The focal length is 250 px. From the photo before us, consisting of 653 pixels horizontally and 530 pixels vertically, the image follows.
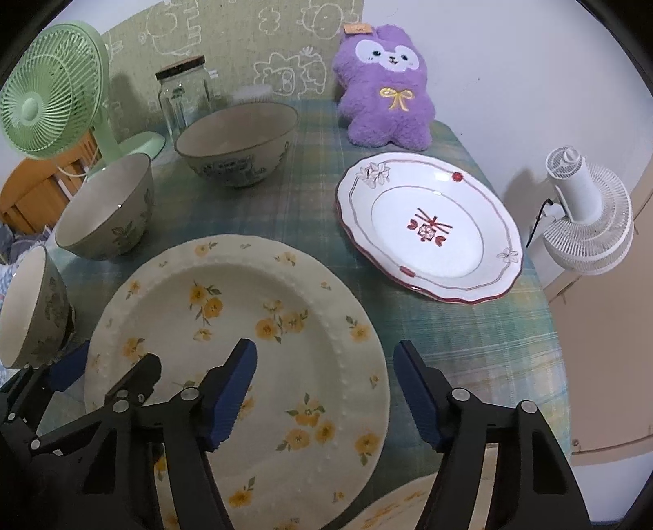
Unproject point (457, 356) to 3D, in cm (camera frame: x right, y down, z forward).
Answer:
(9.7, 5.7, 16.1)

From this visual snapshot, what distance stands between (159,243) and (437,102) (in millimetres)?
499

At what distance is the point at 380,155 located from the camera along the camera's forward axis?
23.1cm

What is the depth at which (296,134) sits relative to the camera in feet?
1.024

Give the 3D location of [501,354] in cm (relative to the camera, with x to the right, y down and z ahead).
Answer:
(14.1, 6.1, 15.9)

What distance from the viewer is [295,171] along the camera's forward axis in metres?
0.263

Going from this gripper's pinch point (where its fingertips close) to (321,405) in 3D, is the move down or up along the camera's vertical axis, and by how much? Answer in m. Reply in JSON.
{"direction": "down", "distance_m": 0.034}

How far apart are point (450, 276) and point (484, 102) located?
0.429m

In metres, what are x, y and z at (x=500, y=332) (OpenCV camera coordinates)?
(0.146, 0.044, 0.169)

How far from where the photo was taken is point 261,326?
0.161 metres

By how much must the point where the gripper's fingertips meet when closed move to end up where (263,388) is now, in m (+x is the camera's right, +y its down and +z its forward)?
(-0.039, 0.031, 0.014)

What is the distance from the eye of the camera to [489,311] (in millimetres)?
179

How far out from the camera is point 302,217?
22.6cm

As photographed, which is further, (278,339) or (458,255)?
(458,255)

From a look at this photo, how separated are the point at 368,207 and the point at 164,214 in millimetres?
218

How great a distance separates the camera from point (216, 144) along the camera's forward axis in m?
0.232

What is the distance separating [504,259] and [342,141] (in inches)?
9.79

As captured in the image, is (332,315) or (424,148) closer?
(332,315)

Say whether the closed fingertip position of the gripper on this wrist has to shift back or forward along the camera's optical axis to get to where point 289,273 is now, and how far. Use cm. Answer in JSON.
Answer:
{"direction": "forward", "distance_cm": 3.0}

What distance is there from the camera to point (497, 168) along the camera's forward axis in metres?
0.463

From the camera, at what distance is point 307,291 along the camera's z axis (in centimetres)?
15.3

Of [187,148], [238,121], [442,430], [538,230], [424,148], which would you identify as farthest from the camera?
[538,230]

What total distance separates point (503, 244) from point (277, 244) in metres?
0.198

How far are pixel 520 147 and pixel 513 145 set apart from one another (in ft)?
0.083

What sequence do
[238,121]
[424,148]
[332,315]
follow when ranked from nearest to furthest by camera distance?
[332,315]
[238,121]
[424,148]

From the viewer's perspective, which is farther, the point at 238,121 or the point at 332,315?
the point at 238,121

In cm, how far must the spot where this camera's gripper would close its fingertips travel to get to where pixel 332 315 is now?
2.2
